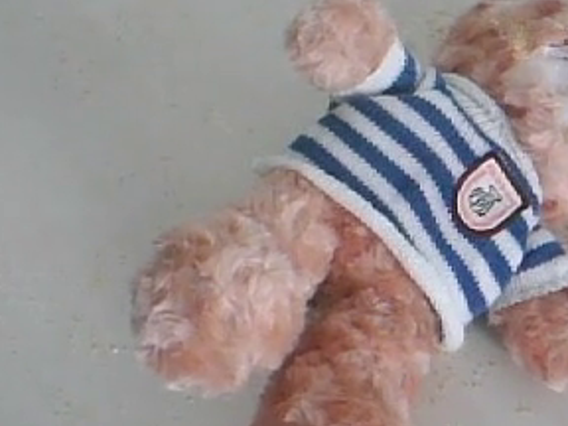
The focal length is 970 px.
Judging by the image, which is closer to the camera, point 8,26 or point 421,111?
point 421,111

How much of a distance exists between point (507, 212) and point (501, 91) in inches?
2.26

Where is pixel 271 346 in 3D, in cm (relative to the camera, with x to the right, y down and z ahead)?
(-0.5, 4.9, 35.7)

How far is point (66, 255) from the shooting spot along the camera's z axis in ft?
1.709

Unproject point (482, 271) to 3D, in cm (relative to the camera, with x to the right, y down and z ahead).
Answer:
(8.9, 2.6, 43.0)

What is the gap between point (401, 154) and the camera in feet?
1.401

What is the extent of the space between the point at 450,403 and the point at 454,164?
0.387 feet

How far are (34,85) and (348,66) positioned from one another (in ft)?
0.800

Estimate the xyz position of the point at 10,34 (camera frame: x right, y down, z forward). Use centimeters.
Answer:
(-16.9, -11.0, 62.0)

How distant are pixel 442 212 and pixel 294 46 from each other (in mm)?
98

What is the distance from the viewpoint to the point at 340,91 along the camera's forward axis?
43.9cm

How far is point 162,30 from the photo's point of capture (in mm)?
617

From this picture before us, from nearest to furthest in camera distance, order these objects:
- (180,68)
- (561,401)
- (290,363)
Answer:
(290,363) < (561,401) < (180,68)

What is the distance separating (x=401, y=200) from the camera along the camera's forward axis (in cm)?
42.3

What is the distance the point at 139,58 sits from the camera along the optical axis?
60.4 cm

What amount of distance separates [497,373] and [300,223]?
138 millimetres

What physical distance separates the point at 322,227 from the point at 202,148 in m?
0.163

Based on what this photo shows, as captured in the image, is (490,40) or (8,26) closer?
(490,40)

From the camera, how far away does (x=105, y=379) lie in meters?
0.477

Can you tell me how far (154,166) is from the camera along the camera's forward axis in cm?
55.4

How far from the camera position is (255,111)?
576 millimetres

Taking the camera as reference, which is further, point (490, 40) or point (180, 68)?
point (180, 68)

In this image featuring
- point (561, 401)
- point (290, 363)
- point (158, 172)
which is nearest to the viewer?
point (290, 363)
